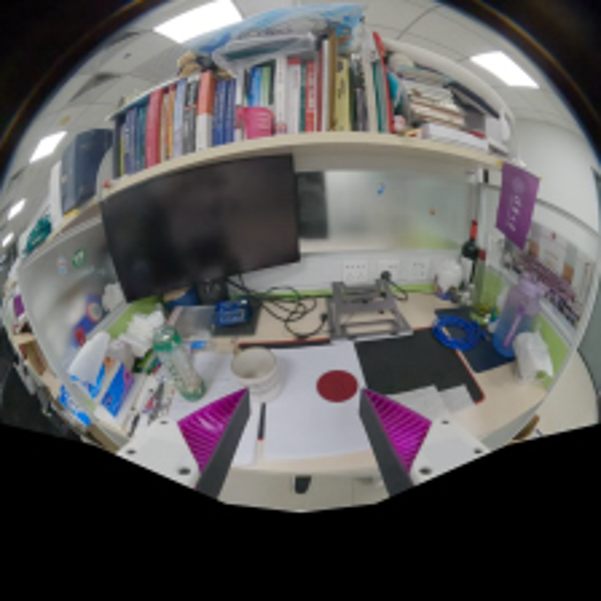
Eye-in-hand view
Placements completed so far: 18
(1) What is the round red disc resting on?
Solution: A white sheet
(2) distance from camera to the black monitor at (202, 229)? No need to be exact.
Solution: about 56 cm
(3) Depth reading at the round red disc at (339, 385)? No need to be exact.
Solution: about 47 cm
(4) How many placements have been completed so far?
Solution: 18 placements
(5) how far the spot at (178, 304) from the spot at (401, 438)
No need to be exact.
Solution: about 75 cm
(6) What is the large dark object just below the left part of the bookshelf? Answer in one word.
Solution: Monitor
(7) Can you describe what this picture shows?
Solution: A fisheye view of a cluttered office desk with a cup, a bottle, a red disc and a monitor beneath a shelf full of books, with two purple-padded gripper fingers in front.
